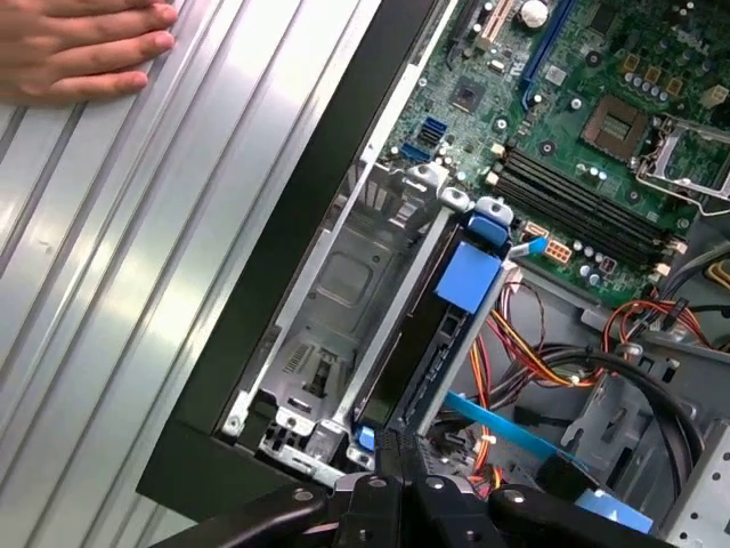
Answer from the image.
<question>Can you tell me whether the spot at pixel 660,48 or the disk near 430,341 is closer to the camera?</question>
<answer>The disk near 430,341.</answer>
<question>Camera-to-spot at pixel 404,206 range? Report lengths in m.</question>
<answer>0.262 metres.</answer>
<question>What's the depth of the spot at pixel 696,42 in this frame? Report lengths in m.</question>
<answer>0.336 metres.</answer>
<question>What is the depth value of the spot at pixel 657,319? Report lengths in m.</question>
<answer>0.326 metres.</answer>
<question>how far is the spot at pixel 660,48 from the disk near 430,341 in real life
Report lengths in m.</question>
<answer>0.303 metres.</answer>
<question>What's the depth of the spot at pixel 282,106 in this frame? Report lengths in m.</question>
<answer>0.351 metres.</answer>
